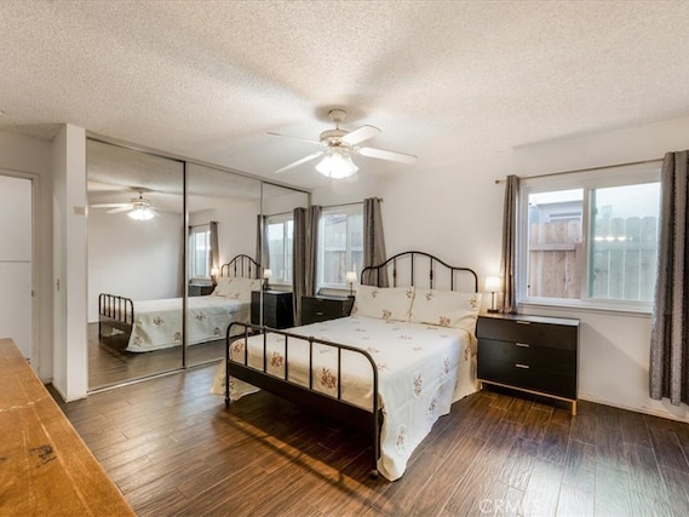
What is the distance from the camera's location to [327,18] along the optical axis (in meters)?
1.74

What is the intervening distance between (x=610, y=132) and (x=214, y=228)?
180 inches

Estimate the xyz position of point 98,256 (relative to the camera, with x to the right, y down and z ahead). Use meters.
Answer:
(-2.55, -0.03, 3.53)

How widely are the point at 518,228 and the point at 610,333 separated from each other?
1.33 m

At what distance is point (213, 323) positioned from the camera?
4.52 metres

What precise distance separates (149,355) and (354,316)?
2.55 m

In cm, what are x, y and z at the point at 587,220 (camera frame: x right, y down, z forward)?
(246, -38, 325)

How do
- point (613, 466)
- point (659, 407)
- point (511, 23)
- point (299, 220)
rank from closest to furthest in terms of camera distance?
point (511, 23) < point (613, 466) < point (659, 407) < point (299, 220)

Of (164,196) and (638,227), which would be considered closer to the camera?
(638,227)

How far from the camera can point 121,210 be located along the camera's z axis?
3783mm

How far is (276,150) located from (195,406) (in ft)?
9.00

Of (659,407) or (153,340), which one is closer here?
(659,407)

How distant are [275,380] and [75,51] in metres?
2.57

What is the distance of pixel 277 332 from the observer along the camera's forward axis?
2.82m

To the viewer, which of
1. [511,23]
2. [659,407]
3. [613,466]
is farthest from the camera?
[659,407]

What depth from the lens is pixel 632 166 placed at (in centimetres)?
301

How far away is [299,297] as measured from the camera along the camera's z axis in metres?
5.40

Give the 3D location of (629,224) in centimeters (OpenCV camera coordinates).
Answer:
(273, -33, 307)

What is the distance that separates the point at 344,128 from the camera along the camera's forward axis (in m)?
3.08

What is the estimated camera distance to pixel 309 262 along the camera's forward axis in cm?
539

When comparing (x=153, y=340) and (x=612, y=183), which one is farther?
(x=153, y=340)

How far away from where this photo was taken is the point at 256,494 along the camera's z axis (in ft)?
6.37

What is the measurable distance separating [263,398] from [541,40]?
3.53 meters
